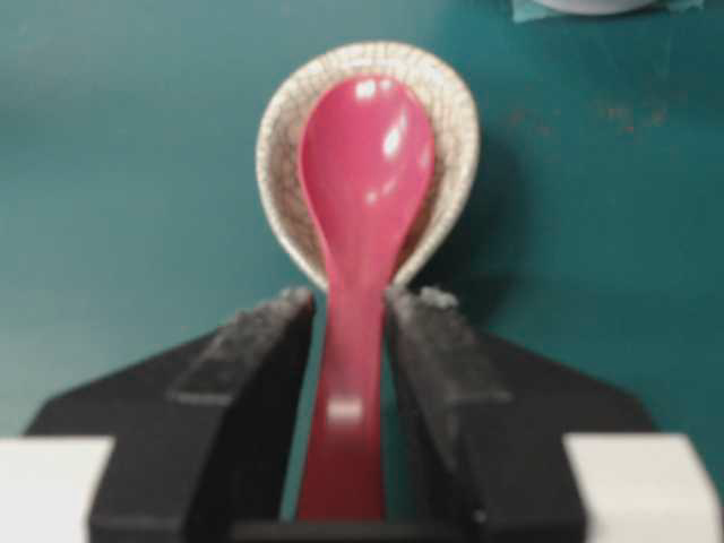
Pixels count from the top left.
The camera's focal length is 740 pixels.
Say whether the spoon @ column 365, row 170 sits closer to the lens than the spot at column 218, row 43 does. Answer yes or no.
Yes
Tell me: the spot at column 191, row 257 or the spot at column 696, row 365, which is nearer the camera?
The spot at column 696, row 365
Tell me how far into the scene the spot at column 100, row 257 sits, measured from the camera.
Around 232 mm
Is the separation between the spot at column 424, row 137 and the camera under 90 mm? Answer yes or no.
No
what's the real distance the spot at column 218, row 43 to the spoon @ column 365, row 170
Around 109 mm
